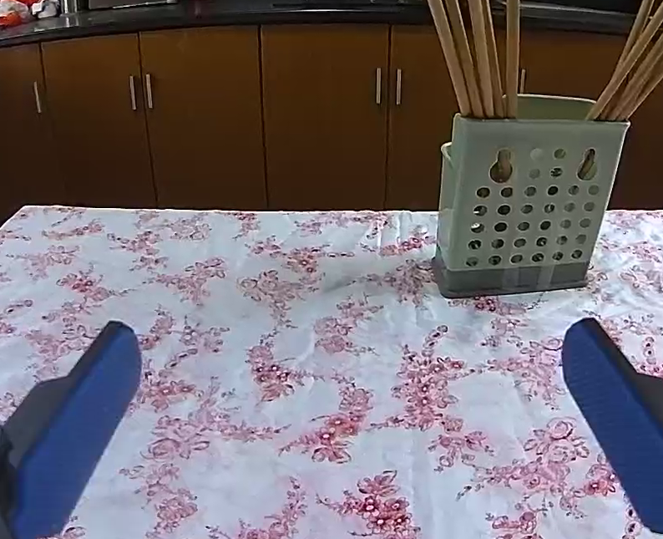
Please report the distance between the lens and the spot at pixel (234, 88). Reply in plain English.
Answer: Looking through the camera, the spot at pixel (234, 88) is about 1389 millimetres away.
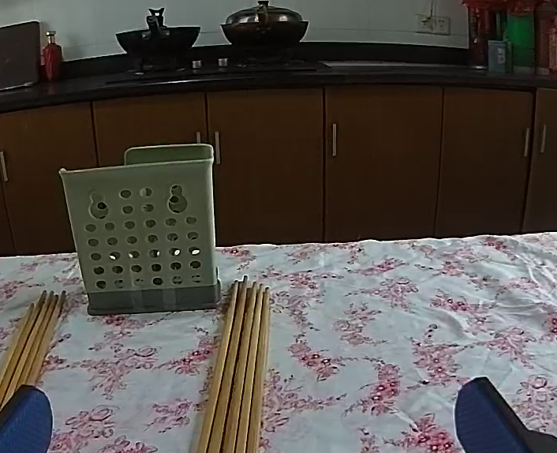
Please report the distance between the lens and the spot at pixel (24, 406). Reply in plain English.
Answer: Looking through the camera, the spot at pixel (24, 406) is about 94 millimetres away.
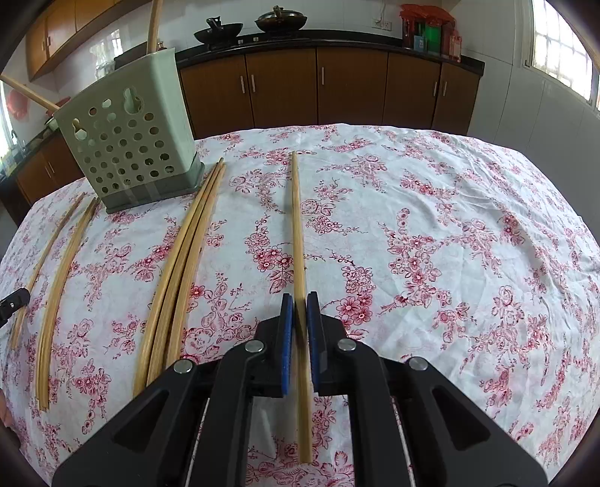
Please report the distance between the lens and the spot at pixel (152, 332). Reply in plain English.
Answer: Looking through the camera, the spot at pixel (152, 332) is about 110 millimetres away.
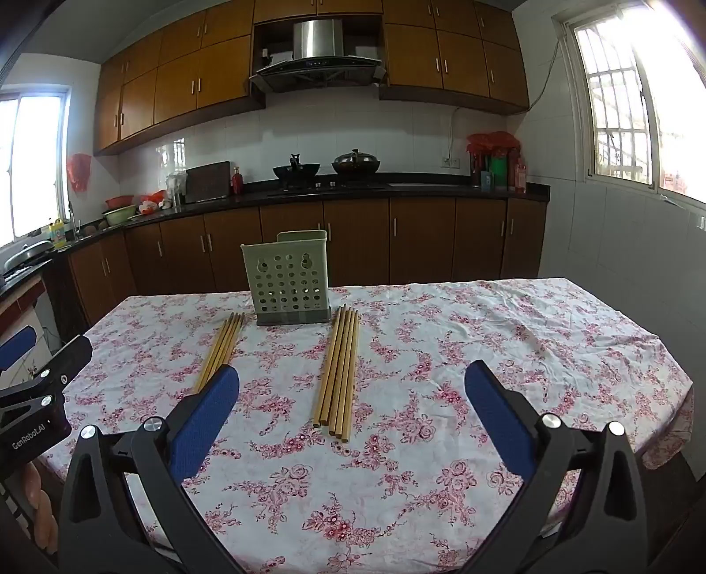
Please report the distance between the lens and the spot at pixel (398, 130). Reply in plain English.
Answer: Looking through the camera, the spot at pixel (398, 130) is about 1776 millimetres away.
